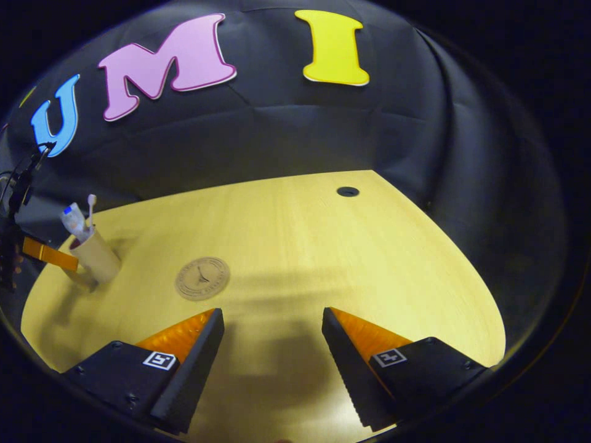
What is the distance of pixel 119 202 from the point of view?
0.497 meters

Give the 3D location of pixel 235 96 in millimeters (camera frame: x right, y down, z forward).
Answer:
(-127, -335, 359)

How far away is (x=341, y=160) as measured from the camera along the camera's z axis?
54.1 centimetres

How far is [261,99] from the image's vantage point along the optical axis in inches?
14.99

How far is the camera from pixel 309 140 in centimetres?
48.5

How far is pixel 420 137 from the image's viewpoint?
0.470 m

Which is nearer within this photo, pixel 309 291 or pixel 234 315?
pixel 234 315

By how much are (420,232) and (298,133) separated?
1.270ft

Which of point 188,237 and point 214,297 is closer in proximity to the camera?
point 214,297

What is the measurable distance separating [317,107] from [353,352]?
52.6cm

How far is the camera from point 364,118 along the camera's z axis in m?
0.448

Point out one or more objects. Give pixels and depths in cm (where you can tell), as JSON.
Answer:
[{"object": "coaster", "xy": [202, 279], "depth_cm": 26.5}, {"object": "cup", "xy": [96, 256]}]

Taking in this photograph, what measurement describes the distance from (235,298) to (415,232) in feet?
1.082

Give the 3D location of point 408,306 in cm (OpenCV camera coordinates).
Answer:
(15.1, 12.0, 20.3)

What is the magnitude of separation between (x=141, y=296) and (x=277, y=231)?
0.277 metres

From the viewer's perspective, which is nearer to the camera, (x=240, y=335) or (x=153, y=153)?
(x=240, y=335)

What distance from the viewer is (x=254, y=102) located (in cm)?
38.3

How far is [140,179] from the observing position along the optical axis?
0.459 m
